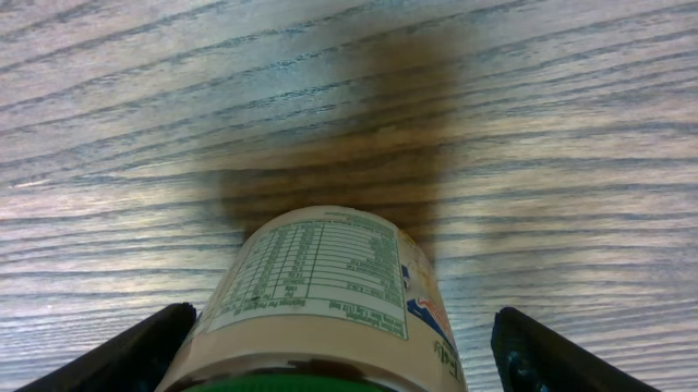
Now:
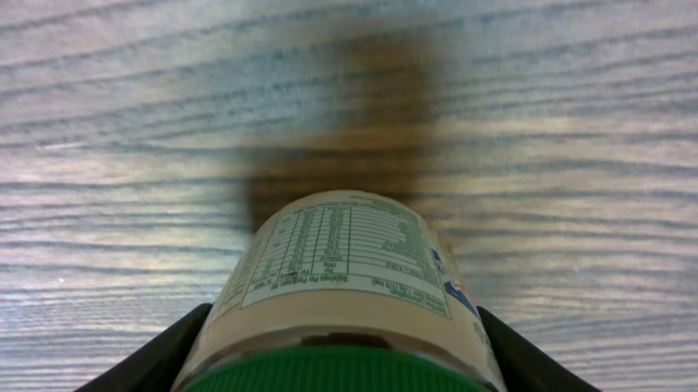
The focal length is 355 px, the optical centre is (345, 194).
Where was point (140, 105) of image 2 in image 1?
[95, 140]
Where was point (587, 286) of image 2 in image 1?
[555, 284]
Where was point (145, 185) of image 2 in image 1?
[111, 214]
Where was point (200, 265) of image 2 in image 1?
[173, 285]
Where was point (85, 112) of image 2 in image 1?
[47, 151]
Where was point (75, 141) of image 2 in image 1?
[42, 178]
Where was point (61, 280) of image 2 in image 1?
[49, 306]
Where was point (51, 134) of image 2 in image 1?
[20, 174]
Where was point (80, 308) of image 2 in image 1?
[70, 332]
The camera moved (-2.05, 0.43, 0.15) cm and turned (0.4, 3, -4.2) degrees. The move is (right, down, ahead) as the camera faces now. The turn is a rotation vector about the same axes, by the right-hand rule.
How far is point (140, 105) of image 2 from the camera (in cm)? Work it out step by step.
Match in image 1: (95, 140)
Lens distortion: small
With the camera's turn undone = (95, 140) rotated by (-0.4, -3, 4.2) degrees = (71, 121)
Parallax in x = 71 - 140 = -69 px
Pixels from centre = 71 - 345 = -274 px
Depth = (focal length · move right - pixels from centre · move ahead) / parallax = (355 · (-2.05) - (-274) · 0.15) / (-69) = (-727.75 - (-41.1)) / (-69) = -686.65 / (-69) = 10.0 cm
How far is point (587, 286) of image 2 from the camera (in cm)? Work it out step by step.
Match in image 1: (555, 284)
Lens distortion: small
With the camera's turn undone = (555, 284) rotated by (-0.4, -3, 4.2) degrees = (524, 298)
Parallax in x = 524 - 587 = -63 px
Pixels from centre = 524 - 345 = 179 px
Depth = (focal length · move right - pixels from centre · move ahead) / parallax = (355 · (-2.05) - 179 · 0.15) / (-63) = (-727.75 - 26.85) / (-63) = -754.6 / (-63) = 12.0 cm
